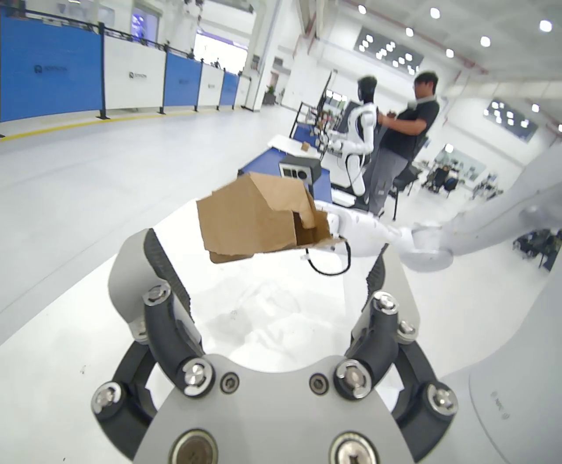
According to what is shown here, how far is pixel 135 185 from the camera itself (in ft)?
6.36

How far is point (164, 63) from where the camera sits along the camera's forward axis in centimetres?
355.9

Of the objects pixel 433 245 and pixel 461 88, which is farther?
pixel 461 88

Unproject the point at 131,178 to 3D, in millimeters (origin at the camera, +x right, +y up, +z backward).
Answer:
(-1394, 578, -2017)

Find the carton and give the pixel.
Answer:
(258, 216)

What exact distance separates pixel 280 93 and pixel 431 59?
4.33 m

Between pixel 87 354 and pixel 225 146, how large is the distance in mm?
3955

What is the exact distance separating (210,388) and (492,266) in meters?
5.12

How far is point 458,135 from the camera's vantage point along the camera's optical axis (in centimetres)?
561.6

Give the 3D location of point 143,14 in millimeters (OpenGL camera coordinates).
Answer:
(-2730, 4690, -3973)

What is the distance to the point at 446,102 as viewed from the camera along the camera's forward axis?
18.208ft

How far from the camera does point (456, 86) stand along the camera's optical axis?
532.2 centimetres

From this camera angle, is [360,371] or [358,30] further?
[358,30]

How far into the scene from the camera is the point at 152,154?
2.58m

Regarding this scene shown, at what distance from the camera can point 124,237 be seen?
4.663 ft

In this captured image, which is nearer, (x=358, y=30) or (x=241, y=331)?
(x=241, y=331)

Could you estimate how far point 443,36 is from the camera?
452.4 cm

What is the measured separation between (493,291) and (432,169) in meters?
4.48
